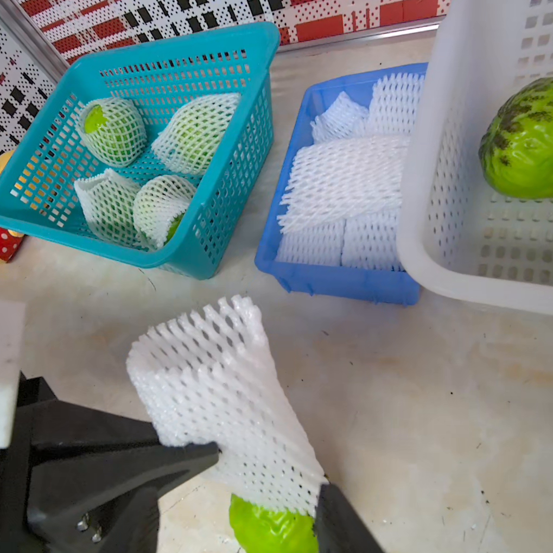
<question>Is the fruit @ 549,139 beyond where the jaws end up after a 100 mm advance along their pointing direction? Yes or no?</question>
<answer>Yes.</answer>
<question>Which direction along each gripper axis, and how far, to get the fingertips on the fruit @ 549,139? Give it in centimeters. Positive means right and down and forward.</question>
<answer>(+20.4, -7.3, +19.5)</answer>
